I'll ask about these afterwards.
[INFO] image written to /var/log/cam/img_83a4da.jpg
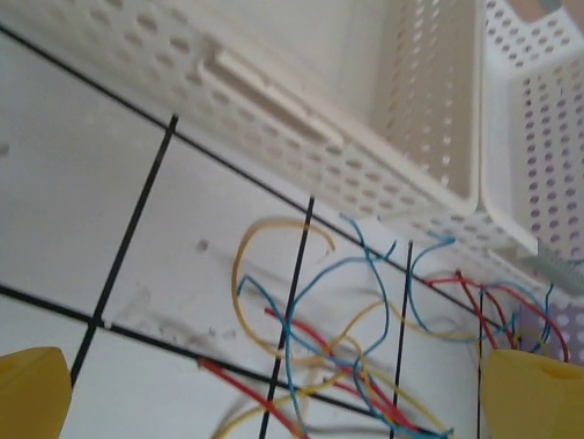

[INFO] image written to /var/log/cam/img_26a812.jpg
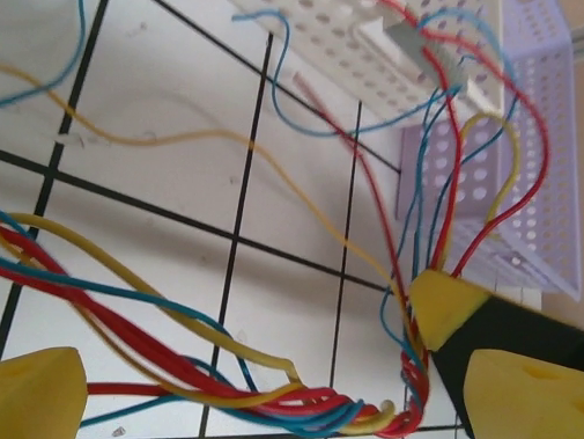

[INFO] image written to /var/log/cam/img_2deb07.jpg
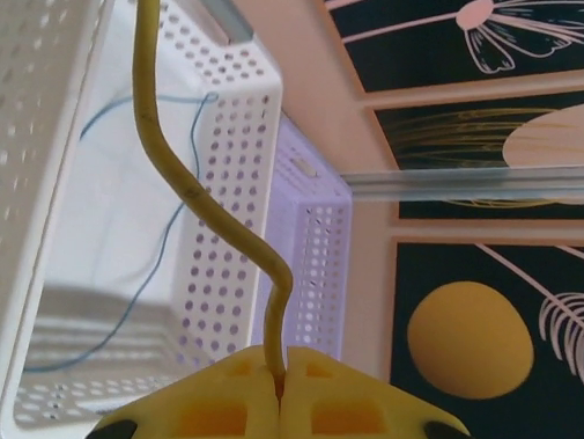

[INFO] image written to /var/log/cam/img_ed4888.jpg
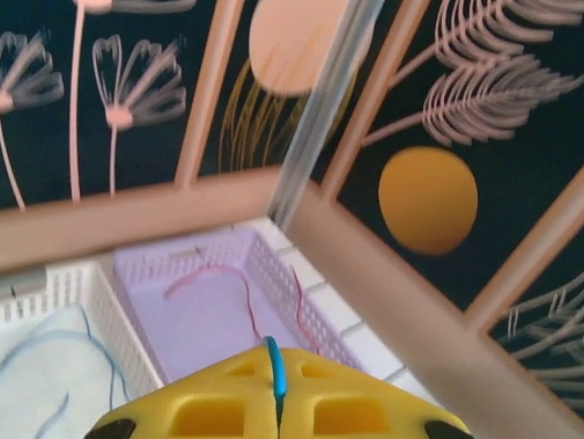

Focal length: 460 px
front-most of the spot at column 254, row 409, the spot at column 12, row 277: the spot at column 254, row 409
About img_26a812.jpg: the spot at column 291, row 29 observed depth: 26.6 centimeters
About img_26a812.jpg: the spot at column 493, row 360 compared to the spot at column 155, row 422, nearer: the spot at column 493, row 360
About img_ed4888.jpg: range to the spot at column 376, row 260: 85.9 centimeters
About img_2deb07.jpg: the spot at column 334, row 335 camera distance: 60.9 centimeters
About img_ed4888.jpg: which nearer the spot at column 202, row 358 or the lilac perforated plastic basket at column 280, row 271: the spot at column 202, row 358
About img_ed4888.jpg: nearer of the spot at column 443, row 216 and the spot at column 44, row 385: the spot at column 44, row 385
